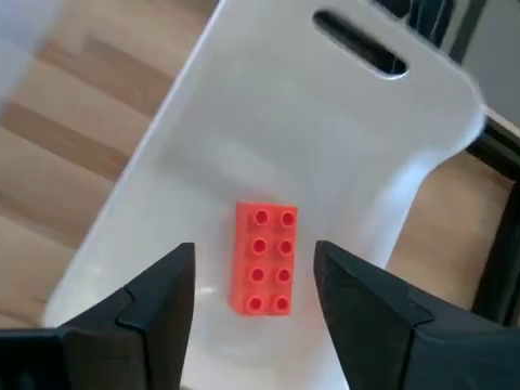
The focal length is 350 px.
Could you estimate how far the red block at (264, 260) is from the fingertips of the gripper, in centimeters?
approx 9.2cm

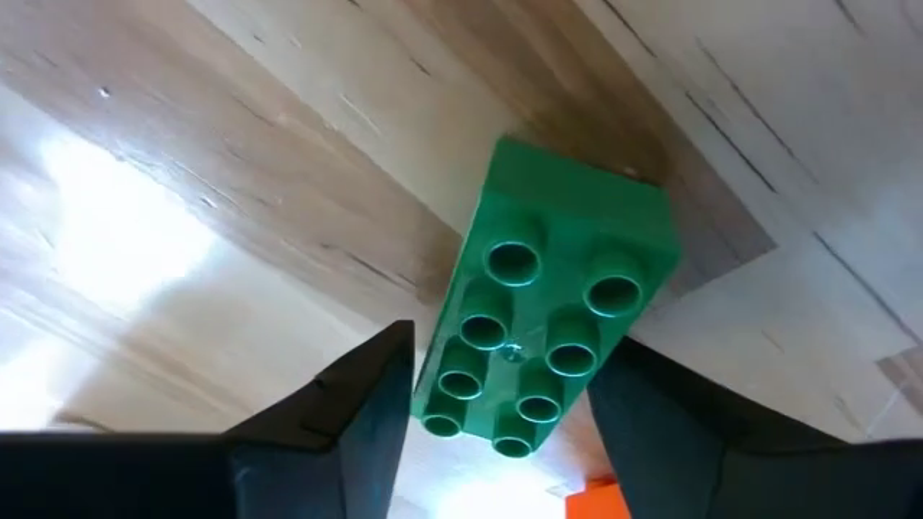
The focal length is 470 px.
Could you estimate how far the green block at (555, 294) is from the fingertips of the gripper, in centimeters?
approx 4.0cm

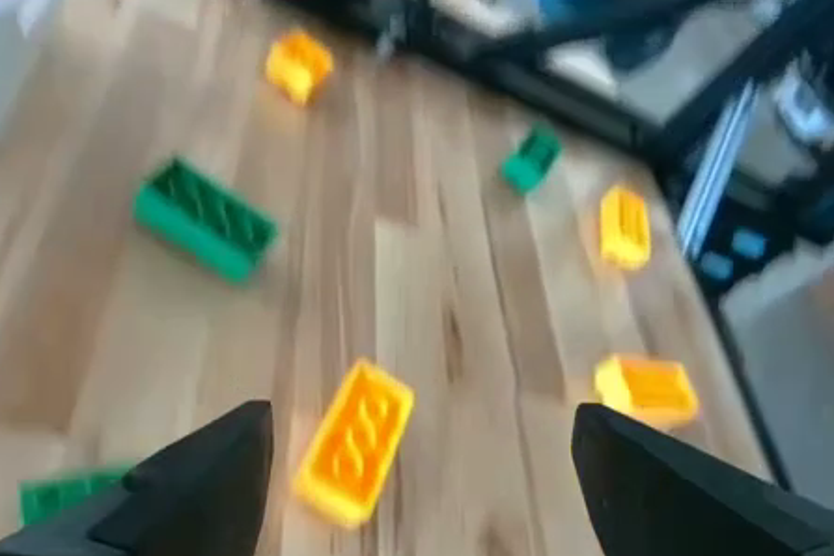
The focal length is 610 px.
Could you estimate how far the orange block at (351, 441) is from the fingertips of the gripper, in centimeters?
approx 15.4cm

